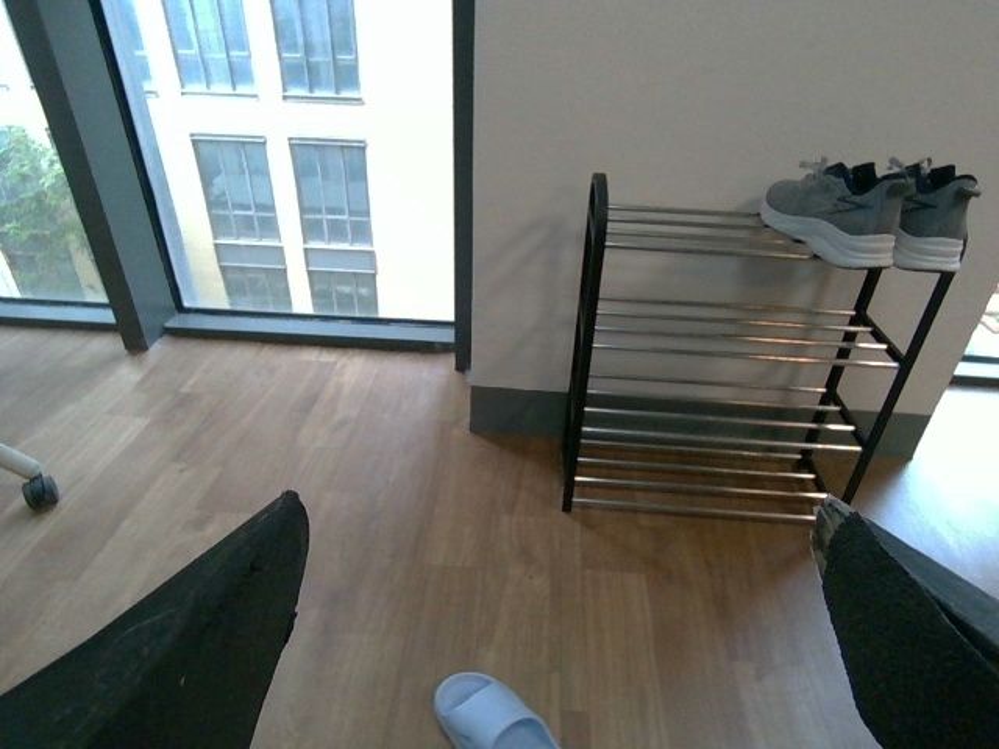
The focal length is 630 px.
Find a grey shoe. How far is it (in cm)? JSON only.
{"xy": [840, 209], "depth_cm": 70.4}
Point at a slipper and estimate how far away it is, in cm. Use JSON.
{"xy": [479, 713], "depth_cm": 70.6}
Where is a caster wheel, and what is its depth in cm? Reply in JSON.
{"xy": [39, 492], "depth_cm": 100.1}
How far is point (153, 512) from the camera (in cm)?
99.2
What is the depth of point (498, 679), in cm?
75.5
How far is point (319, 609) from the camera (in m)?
0.839
